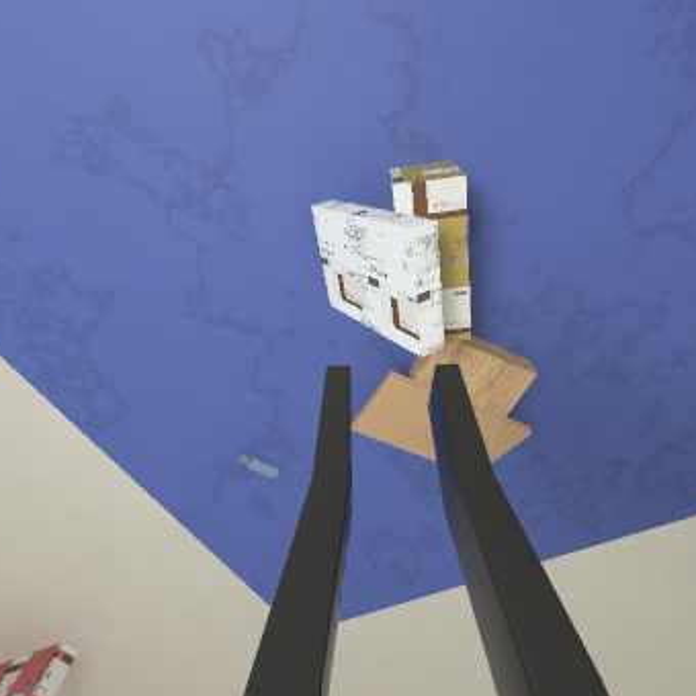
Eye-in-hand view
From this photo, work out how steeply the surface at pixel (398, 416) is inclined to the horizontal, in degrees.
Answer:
18 degrees
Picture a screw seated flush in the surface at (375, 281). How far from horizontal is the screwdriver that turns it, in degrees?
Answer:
34 degrees
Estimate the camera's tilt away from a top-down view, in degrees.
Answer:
29 degrees
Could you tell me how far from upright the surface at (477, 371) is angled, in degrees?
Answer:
90 degrees
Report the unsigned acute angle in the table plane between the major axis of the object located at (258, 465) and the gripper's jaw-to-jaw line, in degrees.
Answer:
29 degrees
